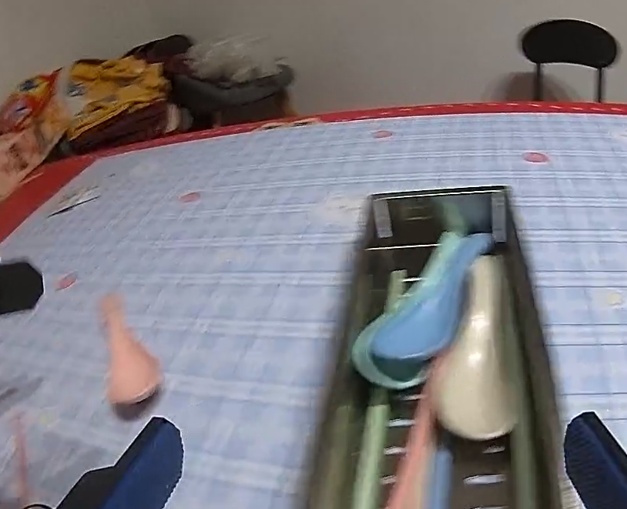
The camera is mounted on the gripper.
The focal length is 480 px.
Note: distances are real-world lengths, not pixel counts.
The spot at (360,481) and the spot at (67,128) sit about 99 cm from each other.
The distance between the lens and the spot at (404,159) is 46 cm.
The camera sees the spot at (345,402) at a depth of 20 cm.
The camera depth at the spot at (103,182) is 63 cm.
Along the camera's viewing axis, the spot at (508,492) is 17 cm out.
